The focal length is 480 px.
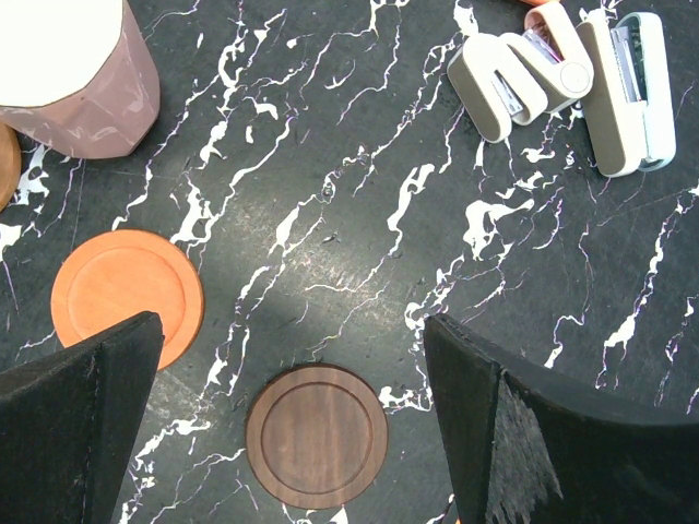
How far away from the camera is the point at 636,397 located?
338mm

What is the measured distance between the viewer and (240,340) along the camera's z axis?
0.294 m

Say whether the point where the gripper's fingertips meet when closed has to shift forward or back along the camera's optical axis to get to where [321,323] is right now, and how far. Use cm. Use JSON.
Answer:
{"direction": "forward", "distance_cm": 15.5}

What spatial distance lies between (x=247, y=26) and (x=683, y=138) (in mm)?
316

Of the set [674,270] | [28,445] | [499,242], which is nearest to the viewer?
[28,445]

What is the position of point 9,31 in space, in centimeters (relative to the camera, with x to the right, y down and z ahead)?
(-13.2, -9.0, 17.4)

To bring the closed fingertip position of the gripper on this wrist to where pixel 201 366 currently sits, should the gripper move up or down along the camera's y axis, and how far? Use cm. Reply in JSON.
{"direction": "down", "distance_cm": 4.6}

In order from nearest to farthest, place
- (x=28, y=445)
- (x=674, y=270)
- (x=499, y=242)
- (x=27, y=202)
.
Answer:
(x=28, y=445) < (x=27, y=202) < (x=499, y=242) < (x=674, y=270)

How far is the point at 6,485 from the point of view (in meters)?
0.070

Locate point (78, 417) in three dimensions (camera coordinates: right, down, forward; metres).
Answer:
(-0.056, 0.032, 0.093)

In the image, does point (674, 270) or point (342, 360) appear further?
point (674, 270)

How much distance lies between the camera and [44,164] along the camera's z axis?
0.913ft

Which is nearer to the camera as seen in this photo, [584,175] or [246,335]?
[246,335]

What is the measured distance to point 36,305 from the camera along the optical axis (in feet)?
0.895

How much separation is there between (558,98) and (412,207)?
0.117 meters

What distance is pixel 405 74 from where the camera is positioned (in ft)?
1.057

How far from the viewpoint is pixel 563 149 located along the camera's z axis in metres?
0.339

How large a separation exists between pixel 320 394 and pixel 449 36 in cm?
25.4

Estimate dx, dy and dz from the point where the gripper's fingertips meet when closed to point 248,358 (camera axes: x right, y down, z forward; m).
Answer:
(-0.045, 0.042, 0.146)

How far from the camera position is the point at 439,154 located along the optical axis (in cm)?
32.3

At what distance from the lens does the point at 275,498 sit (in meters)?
0.292

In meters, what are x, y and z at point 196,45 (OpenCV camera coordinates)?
(-0.099, -0.140, 0.299)

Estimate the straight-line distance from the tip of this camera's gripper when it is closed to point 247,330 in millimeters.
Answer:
155

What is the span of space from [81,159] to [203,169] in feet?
0.247

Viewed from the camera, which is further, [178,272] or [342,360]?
[342,360]

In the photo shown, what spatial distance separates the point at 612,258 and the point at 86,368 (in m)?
0.341

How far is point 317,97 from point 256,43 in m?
0.053
